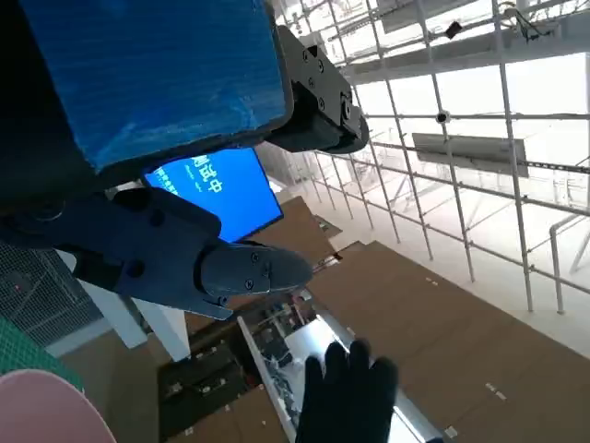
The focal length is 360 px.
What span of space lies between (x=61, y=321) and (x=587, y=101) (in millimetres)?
2719

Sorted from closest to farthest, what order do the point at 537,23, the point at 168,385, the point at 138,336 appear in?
the point at 138,336 < the point at 537,23 < the point at 168,385

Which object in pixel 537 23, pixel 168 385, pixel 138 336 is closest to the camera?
pixel 138 336

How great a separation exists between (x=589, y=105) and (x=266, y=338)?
275.8 centimetres

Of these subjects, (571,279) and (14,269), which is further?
(571,279)

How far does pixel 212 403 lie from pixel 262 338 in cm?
73.9

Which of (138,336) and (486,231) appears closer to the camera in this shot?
(138,336)

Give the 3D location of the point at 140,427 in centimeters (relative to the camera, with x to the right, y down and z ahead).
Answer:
(-95.4, 126.9, 222.9)

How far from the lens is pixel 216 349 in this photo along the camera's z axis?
3052 mm

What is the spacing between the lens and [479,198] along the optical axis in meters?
3.081

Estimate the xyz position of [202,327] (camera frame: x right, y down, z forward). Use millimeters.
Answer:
(-847, 956, 3342)

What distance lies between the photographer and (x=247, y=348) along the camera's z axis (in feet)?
9.807

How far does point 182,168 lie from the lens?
1049mm

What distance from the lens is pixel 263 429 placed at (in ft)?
7.441

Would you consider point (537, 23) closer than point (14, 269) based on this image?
No

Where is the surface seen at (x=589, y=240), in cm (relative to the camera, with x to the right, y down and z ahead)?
(204.4, 11.4, 247.4)

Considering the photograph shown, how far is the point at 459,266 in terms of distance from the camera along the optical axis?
128.49 inches

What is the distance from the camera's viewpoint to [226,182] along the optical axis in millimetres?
1116

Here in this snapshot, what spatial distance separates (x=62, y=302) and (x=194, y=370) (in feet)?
6.432

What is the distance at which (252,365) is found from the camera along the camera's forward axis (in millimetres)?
2793

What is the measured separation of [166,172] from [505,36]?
84.73 inches

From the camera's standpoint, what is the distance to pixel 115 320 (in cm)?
100.1

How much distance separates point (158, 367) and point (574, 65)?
139.40 inches
